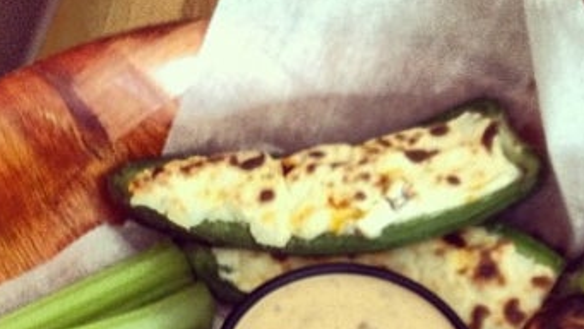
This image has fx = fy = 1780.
The camera sees the spot at pixel (153, 314) at a depth of 44.5 cm.
The camera is separated from the green pepper skin located at (351, 239) by 43.4 cm.
Seen from the camera, the wooden bowl lies at a depth of 44.9 cm.
The melted cheese topping located at (334, 184) appears at a camera distance of 43.6 cm.
In this image, the depth of the spot at pixel (122, 11) is roughly 55.3 cm.
The camera sees the spot at pixel (382, 91) at a depth of 46.4 cm.
The Euclidean distance from the wooden bowl located at (5, 228) to the melted cheese topping located at (334, 184) measures 8.4 cm.
